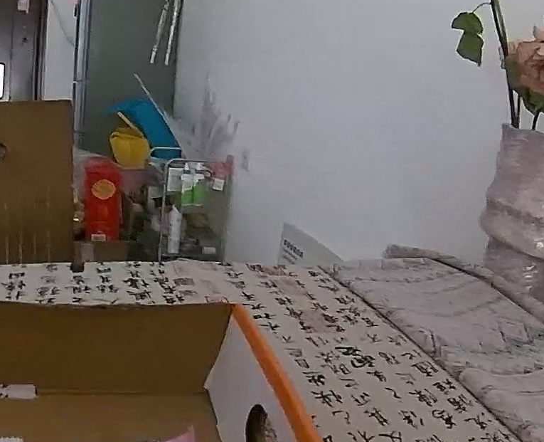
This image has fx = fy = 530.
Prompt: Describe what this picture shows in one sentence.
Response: An open cardboard box with an orange edge sits on a table covered in a cloth printed with dark characters, with a textured vase of flowers to the right and a cluttered wire rack against the wall behind.

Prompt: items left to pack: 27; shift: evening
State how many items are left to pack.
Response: 27 items

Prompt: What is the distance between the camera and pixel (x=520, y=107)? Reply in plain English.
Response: About 69.4 cm.

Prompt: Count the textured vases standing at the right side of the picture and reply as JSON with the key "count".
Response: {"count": 1}

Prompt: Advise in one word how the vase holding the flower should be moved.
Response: Gently

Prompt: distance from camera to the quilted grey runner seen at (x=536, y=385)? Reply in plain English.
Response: Depth: 45.5 cm.

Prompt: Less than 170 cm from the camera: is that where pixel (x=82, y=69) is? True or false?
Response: False.

